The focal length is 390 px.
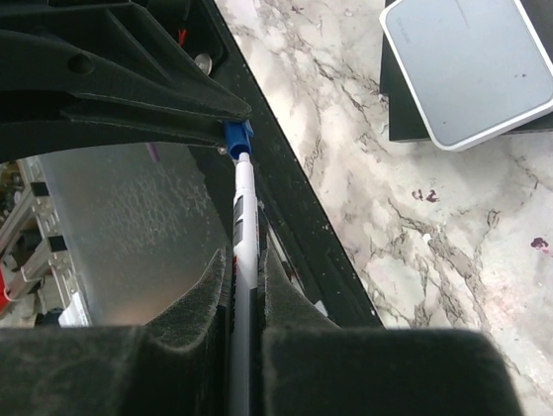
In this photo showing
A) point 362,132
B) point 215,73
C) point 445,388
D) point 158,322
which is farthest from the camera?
point 215,73

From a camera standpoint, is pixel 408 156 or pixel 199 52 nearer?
pixel 408 156

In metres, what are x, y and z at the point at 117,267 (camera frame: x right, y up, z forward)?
(-0.251, -0.094, 0.603)

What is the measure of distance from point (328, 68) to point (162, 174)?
0.877 ft

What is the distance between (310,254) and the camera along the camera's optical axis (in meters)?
0.389

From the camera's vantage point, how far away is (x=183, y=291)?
507 mm

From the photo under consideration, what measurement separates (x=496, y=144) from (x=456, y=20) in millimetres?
101

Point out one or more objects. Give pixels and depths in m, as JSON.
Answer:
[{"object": "white marker", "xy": [242, 202], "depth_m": 0.158}]

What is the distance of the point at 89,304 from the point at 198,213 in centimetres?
33.3

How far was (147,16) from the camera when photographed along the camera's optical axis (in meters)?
0.190

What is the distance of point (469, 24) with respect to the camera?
0.732 feet

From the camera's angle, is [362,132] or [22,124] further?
[362,132]

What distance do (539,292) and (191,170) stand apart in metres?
0.371

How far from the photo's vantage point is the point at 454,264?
307 millimetres

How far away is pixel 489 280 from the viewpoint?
294 millimetres

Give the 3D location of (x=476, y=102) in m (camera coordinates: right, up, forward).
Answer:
(0.116, 0.061, 0.225)

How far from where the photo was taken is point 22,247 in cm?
80.6

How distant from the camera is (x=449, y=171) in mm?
305
